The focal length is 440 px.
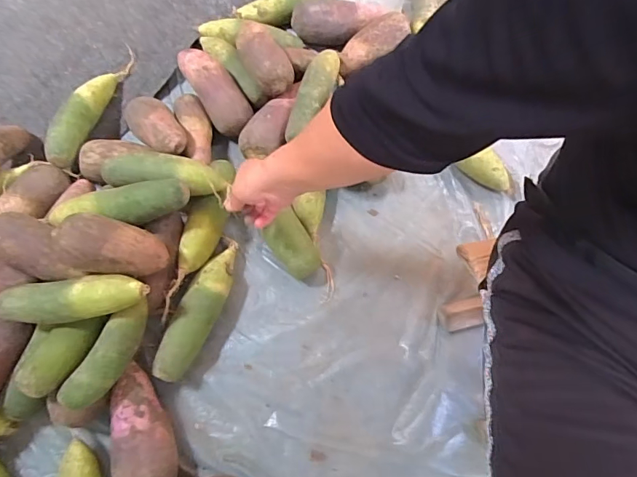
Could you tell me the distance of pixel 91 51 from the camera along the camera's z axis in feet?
2.777

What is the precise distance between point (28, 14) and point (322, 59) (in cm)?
64.0

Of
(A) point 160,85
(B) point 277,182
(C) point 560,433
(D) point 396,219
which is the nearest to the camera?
(C) point 560,433

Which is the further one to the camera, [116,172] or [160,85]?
[160,85]

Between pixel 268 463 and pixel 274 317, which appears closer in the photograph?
pixel 268 463

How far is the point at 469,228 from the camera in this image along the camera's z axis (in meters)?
0.693

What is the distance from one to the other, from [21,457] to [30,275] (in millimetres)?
249

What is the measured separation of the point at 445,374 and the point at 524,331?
30.3 centimetres

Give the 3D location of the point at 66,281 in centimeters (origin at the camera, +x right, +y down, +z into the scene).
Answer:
(-32.1, 5.4, 55.7)

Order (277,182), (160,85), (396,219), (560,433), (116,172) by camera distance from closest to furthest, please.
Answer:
(560,433), (277,182), (116,172), (396,219), (160,85)

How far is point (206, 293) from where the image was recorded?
2.043 feet

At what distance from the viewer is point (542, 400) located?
1.003 ft

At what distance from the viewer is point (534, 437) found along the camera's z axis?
295 mm

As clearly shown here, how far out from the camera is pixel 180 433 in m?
0.606

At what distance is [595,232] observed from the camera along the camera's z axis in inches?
11.67

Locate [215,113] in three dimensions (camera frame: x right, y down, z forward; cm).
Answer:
(-16.9, -20.4, 71.4)

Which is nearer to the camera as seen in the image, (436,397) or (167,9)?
(436,397)

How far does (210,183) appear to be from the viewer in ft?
2.092

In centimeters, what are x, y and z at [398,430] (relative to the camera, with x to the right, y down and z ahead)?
(10.9, 26.2, 59.7)

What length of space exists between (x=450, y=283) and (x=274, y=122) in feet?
1.222

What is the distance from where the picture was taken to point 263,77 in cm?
69.3

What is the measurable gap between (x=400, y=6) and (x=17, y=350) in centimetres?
88.8

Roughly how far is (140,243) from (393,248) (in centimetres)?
37.3
